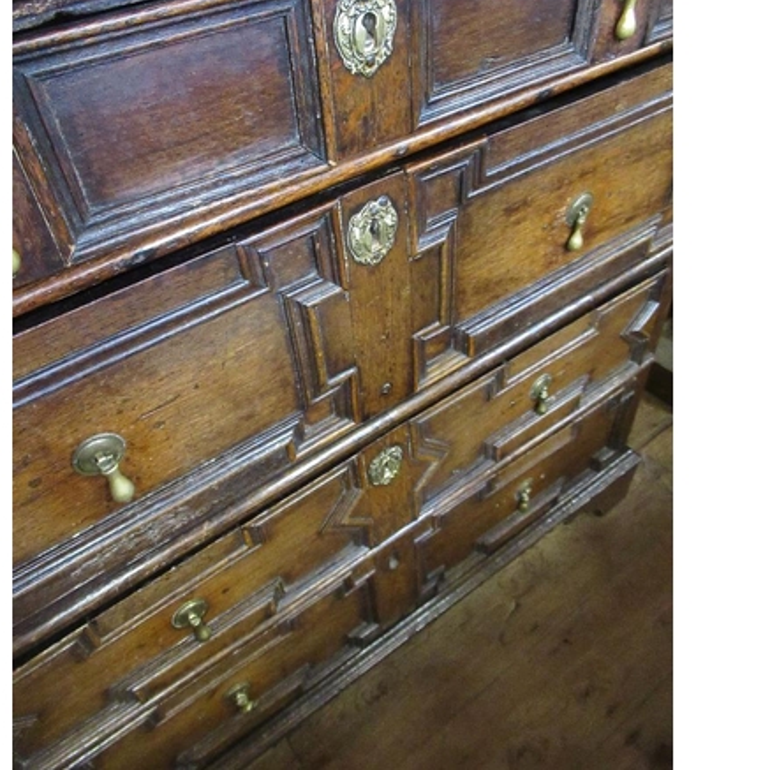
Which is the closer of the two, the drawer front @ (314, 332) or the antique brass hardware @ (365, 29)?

the antique brass hardware

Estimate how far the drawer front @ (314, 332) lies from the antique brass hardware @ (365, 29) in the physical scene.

approximately 24.5 cm

